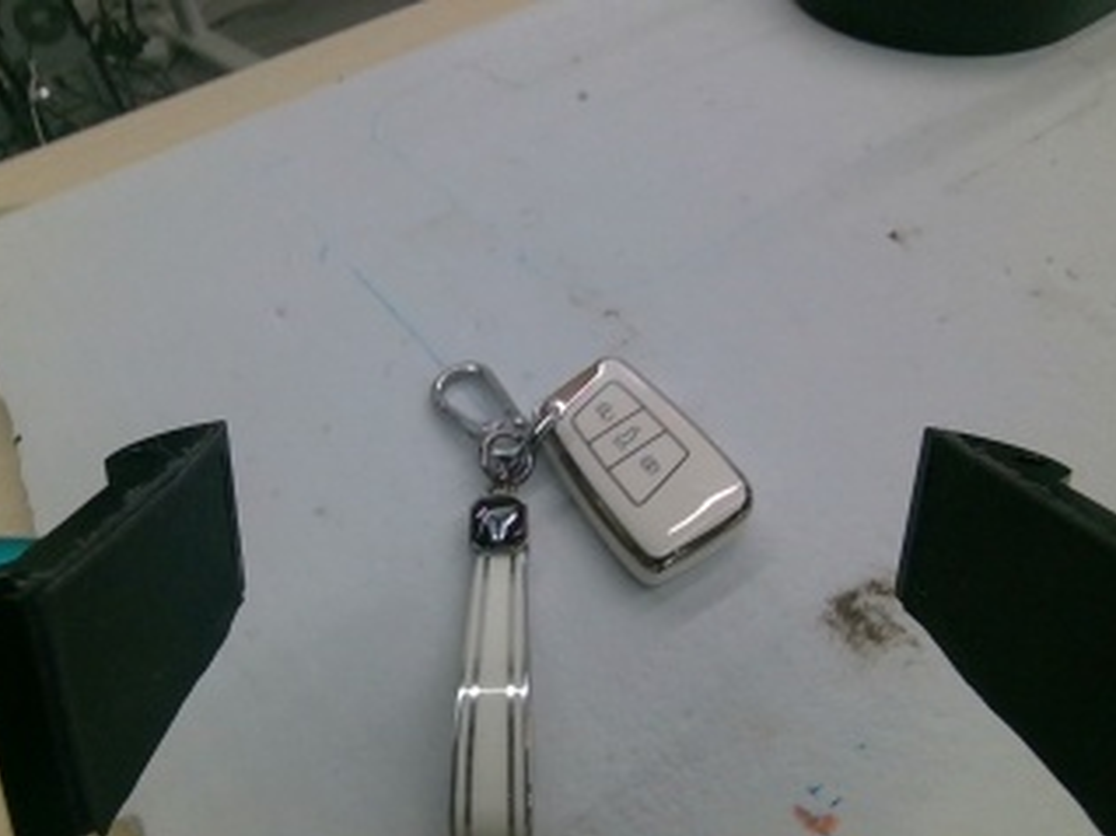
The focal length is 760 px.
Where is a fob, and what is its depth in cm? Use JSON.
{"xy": [659, 491], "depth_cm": 20.6}
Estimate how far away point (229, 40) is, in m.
1.683
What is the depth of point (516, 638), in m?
0.193
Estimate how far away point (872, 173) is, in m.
0.310
